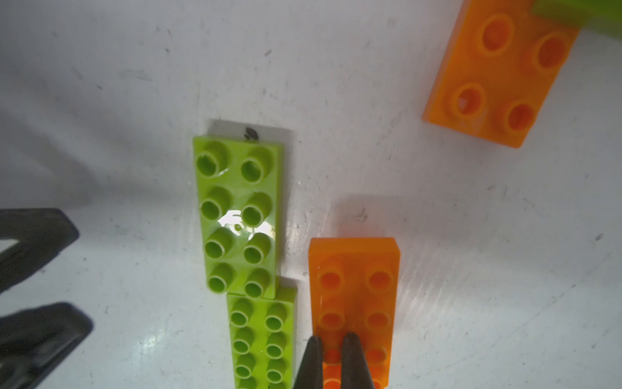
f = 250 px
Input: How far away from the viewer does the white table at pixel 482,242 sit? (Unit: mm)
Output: About 103 mm
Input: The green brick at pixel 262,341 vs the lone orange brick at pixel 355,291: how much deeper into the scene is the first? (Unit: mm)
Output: About 30 mm
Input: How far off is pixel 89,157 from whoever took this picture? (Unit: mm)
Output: About 98 mm
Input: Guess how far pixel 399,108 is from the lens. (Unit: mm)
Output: About 88 mm
